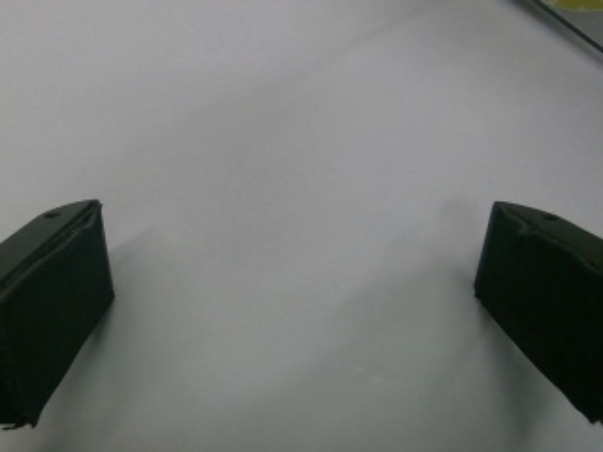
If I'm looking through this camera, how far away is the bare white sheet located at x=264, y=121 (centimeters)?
11.9 cm

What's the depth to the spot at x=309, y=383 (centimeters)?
9.1 cm

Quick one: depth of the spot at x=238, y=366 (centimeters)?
9.1 cm

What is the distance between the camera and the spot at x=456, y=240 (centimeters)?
10.9 cm

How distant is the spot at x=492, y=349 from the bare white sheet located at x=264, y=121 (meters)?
0.084 m

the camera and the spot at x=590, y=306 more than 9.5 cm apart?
No

